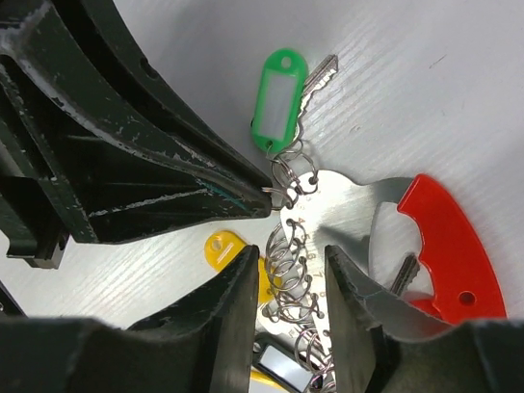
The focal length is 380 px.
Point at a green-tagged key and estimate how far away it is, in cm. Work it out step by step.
Location: (284, 70)
Opposite edges: (268, 151), (289, 49)
Size in the image = sqrt((289 - 268)**2 + (151 - 49)**2) = 104 px
Physical size ~ 4.9 cm
Depth = focal length * physical size / size in the image = 380 * 4.9 / 104 = 17.9 cm
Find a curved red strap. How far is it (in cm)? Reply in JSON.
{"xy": [466, 290], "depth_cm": 17.0}
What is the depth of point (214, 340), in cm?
6.5
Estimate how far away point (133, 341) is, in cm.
4.0
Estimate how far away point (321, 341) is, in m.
0.204
